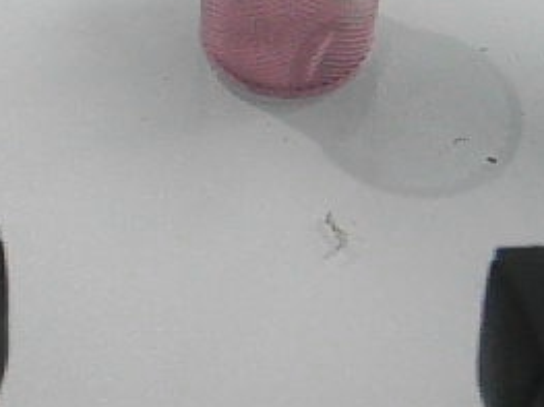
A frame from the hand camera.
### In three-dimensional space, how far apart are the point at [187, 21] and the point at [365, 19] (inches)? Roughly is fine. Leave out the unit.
4

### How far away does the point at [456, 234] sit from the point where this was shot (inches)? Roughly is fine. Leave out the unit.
16

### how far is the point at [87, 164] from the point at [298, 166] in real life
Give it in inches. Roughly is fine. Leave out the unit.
3

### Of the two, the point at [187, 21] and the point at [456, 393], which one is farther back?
point at [187, 21]

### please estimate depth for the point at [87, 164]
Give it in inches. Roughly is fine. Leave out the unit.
17

